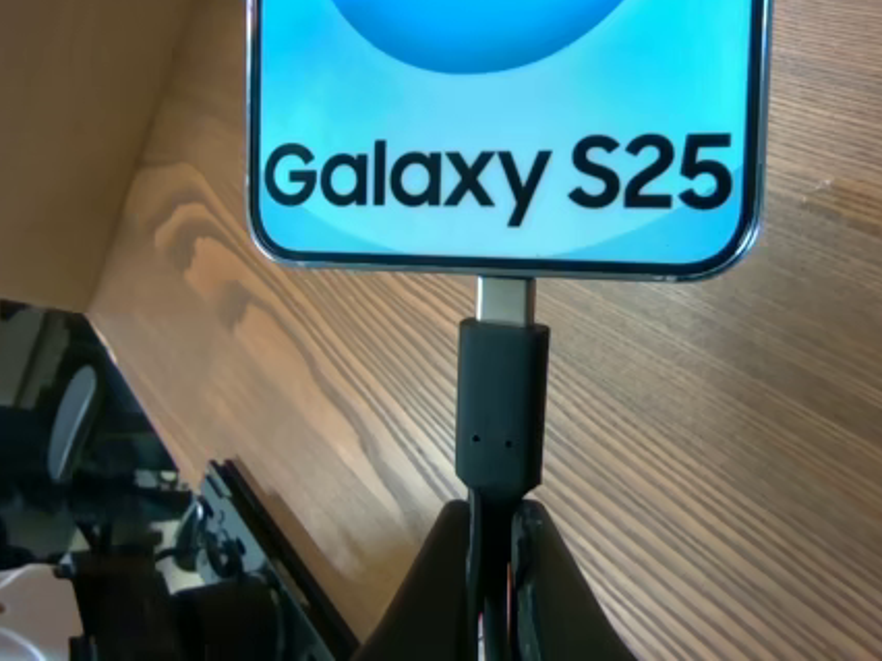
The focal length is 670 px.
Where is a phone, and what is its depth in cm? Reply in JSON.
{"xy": [510, 61], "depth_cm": 8.3}
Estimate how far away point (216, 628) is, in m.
0.40
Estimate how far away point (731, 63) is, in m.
0.08
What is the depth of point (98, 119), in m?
0.73
